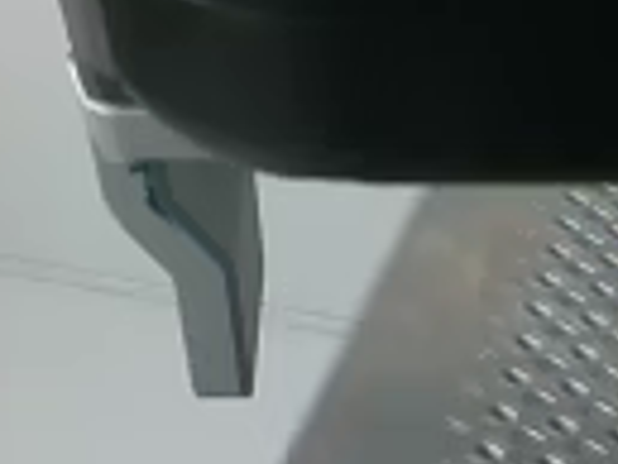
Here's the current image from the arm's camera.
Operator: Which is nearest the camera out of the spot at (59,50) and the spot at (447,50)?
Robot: Closer: the spot at (447,50)
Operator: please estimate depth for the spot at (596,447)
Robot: 46.2 centimetres or so.
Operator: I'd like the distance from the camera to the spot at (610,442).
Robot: 46.3 centimetres, roughly.
